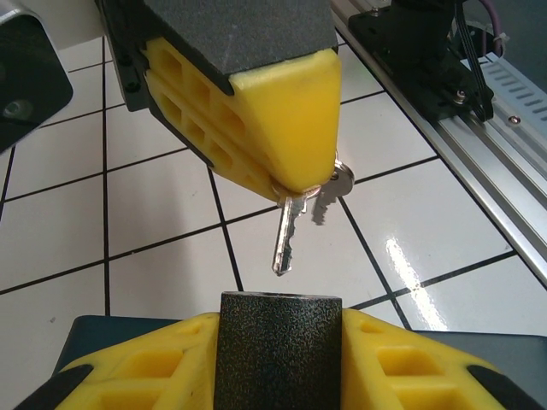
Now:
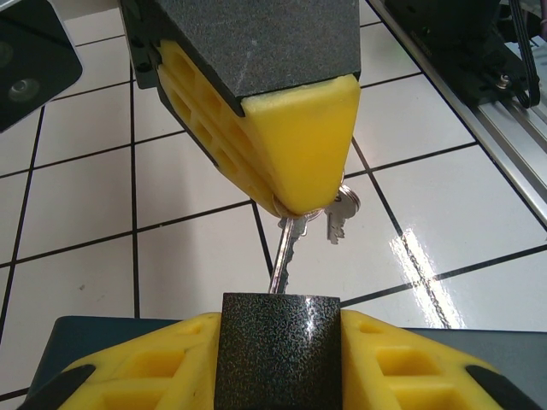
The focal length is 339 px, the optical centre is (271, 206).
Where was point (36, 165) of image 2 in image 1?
[7, 197]
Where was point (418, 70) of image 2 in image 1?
[381, 88]
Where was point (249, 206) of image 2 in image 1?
[219, 229]
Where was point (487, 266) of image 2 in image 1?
[451, 277]
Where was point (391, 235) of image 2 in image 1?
[359, 251]
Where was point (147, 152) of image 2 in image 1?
[119, 180]
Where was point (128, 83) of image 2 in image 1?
[101, 111]
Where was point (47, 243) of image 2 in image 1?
[17, 276]
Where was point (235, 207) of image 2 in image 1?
[204, 232]
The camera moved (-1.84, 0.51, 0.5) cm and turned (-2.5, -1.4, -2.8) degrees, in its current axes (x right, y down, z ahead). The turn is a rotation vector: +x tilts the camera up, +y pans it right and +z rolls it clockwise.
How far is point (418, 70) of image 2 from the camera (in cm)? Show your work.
Match in image 1: (381, 88)
Lens distortion: small
Without the rotation = (381, 88) rotated by (2.5, 1.4, 2.8) degrees = (398, 76)
Disparity in x = 398 - 418 = -20 px
Pixels from centre = 398 - 271 = 127 px
Depth = (focal length × move right - pixels from centre × move ahead) / disparity = (339 × (-1.84) - 127 × 0.5) / (-20) = (-623.76 - 63.5) / (-20) = -687.26 / (-20) = 34.4 cm
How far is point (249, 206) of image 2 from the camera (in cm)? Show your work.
Match in image 1: (219, 229)
Lens distortion: small
Without the rotation = (219, 229) rotated by (2.5, 1.4, 2.8) degrees = (227, 212)
Disparity in x = 227 - 249 = -22 px
Pixels from centre = 227 - 271 = -44 px
Depth = (focal length × move right - pixels from centre × move ahead) / disparity = (339 × (-1.84) - (-44) × 0.5) / (-22) = (-623.76 - (-22)) / (-22) = -601.76 / (-22) = 27.4 cm
